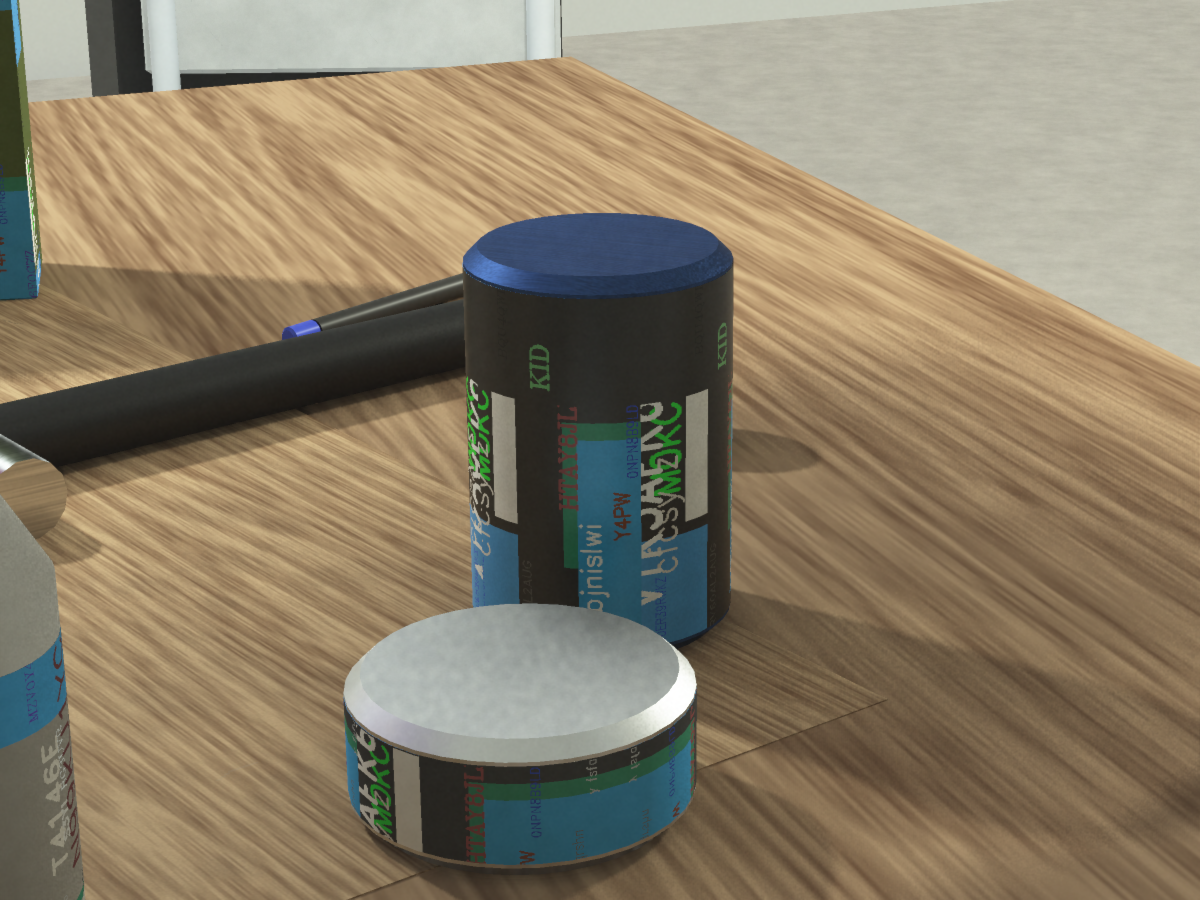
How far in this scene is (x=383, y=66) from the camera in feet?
8.252

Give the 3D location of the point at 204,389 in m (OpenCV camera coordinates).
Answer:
(-0.135, -0.021, 0.851)

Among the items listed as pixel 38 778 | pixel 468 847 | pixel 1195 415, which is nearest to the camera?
pixel 38 778

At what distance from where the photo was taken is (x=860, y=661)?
0.684 meters

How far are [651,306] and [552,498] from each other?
0.060 m

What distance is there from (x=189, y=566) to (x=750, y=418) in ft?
0.726

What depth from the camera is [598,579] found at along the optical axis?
2.206 ft

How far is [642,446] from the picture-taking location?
661mm

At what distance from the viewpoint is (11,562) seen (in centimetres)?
50.1

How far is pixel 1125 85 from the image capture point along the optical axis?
16.510ft

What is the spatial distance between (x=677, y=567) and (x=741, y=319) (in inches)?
12.76

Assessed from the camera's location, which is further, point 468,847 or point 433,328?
point 433,328

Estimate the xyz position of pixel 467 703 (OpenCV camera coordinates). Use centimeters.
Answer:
(-3.1, 5.9, 58.0)

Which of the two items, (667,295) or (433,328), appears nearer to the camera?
(667,295)

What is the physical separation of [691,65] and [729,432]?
4660 mm

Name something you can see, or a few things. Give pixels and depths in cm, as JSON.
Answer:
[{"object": "can", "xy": [602, 418], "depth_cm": 65.7}]

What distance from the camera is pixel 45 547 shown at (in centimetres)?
76.8

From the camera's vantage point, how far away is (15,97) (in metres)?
0.997
